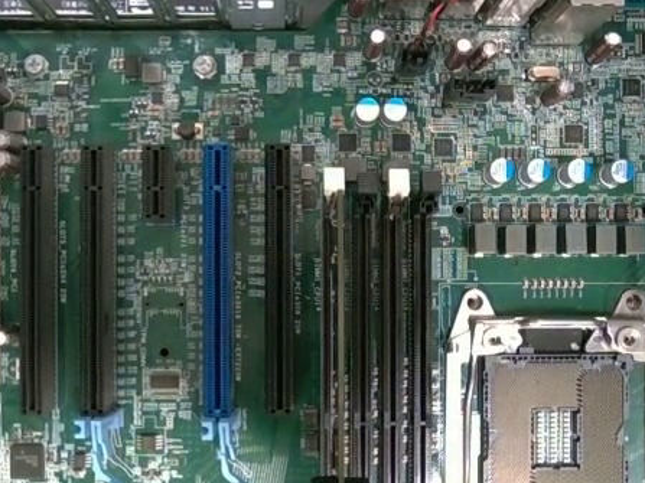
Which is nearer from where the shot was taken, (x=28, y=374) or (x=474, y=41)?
(x=28, y=374)

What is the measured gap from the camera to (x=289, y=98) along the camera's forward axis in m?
0.203

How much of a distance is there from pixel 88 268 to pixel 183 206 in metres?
0.038

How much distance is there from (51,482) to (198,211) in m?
0.107

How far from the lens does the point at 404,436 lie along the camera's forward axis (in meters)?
0.193

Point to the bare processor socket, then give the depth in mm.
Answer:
[554,428], 196 mm

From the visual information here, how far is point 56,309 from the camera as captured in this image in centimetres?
19.1

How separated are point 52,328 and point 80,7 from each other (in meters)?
0.107

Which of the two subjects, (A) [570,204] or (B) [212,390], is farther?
(A) [570,204]

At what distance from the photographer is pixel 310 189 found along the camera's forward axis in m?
0.200

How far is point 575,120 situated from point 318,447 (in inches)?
5.77

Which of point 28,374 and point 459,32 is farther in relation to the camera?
point 459,32

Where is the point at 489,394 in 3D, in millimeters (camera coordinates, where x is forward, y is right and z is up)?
(196, 58, -53)

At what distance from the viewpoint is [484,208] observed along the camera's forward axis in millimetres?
202

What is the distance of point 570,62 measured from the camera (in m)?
0.209

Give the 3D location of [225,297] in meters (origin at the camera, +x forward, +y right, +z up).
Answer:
(0.190, -0.033, -0.019)

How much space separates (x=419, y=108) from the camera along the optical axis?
20.5cm

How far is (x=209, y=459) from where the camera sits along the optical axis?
0.190 m
